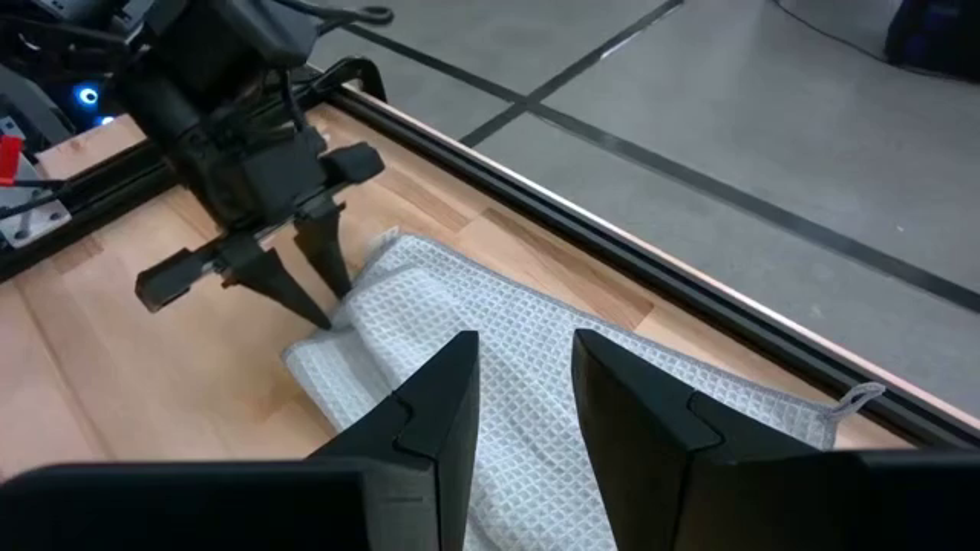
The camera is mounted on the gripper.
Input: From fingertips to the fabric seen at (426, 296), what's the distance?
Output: It's 10.9 inches.
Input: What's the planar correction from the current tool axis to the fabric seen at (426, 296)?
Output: It's 2.2 inches left and 3.7 inches down in the gripper's frame.
